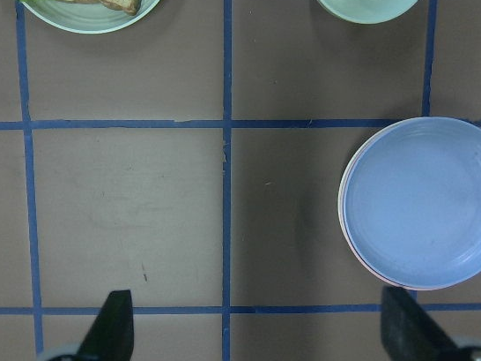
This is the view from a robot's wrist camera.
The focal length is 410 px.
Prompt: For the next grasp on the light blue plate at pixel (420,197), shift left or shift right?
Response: right

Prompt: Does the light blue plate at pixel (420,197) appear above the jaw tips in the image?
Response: yes

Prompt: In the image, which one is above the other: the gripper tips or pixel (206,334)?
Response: the gripper tips

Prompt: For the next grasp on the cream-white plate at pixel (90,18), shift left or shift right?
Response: left

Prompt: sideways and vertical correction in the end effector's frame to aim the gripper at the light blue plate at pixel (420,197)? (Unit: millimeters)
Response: right by 228, then down by 38

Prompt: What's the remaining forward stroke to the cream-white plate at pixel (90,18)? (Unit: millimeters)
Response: 329

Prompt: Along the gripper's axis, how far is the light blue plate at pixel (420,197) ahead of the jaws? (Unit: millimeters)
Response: 342

